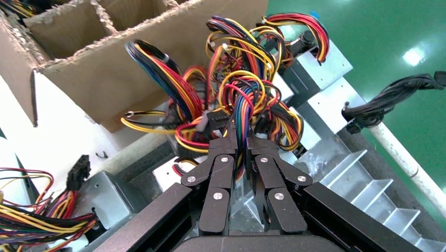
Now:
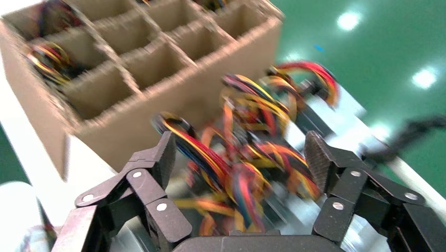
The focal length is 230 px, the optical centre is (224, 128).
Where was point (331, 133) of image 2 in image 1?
[318, 91]
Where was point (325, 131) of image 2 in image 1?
[312, 90]
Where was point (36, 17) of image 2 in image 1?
out of view
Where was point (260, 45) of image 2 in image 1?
out of view
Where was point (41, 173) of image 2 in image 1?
[10, 120]
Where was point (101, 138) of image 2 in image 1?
[72, 78]
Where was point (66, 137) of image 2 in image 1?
[31, 74]
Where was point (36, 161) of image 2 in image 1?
[4, 107]
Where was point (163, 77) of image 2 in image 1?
[145, 19]
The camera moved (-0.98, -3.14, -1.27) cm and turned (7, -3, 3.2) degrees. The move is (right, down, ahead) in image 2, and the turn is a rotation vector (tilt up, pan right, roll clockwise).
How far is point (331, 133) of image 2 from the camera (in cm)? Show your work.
Match in image 1: (318, 91)
Lens distortion: small
With the camera's turn undone = (318, 91) rotated by (-7, 3, -3.2) degrees = (330, 113)
Disparity in y = 113 - 133 = -20 px
Pixels from centre = 113 - 128 = -15 px
Depth = (focal length * move down - pixels from centre * move ahead) / disparity = (230 * (-3.14) - (-15) * (-1.27)) / (-20) = (-722.2 - 19.05) / (-20) = -741.25 / (-20) = 37.1 cm
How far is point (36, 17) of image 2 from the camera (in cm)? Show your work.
Match in image 1: out of view, so can't triangulate
Depth by eye ~ 37.8 cm
